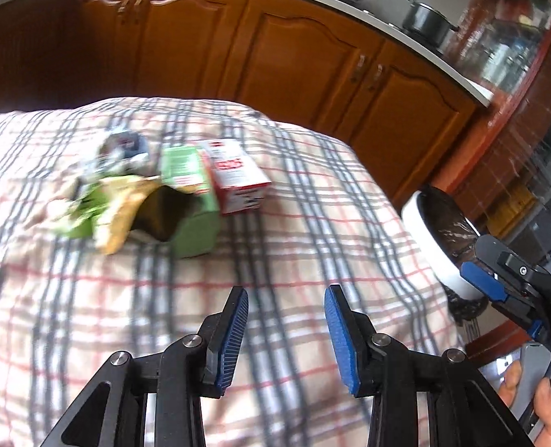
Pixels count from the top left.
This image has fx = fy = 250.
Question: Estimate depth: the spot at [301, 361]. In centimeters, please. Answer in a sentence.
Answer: Looking through the camera, the spot at [301, 361] is about 16.0 centimeters away.

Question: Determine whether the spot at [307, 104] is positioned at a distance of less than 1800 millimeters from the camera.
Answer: Yes.

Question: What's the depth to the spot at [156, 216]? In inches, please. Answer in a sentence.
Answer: The camera sees the spot at [156, 216] at a depth of 5.5 inches.

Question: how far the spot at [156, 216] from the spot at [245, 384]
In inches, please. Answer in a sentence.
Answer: A straight line from the spot at [156, 216] to the spot at [245, 384] would be 4.7 inches long.

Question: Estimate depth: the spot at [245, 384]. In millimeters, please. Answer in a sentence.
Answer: In camera coordinates, the spot at [245, 384] has a depth of 141 millimeters.

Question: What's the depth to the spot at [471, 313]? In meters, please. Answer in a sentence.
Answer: From where the picture was taken, the spot at [471, 313] is about 0.266 meters away.

